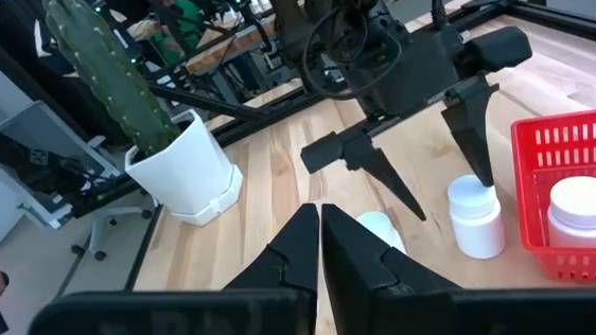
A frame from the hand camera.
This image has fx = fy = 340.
From the camera's point of view, which is nearer: the spot at pixel (549, 272) or the cactus at pixel (115, 75)? Tell me briefly. Answer: The spot at pixel (549, 272) is the nearer one.
Tell me the distance between the camera and the basket at pixel (557, 263). Roughly is fine. Tell me briefly. Answer: About 246 millimetres from the camera.
distance camera the spot at pixel (469, 278)
Roughly is fine. Tell me briefly. Answer: It's 302 millimetres away.
For this photo, is the spot at pixel (332, 166) or the spot at pixel (573, 274) closer to the camera? Tell me briefly. Answer: the spot at pixel (573, 274)
What is the distance between the cactus at pixel (115, 75) and the basket at pixel (557, 263), measured point to point? Roughly is fine. Tell me briefly. Answer: 496 millimetres or so.
Does the gap between the lens and the spot at pixel (107, 249) exceed 3000 millimetres? Write 1 for yes and 0 for no. Answer: 0
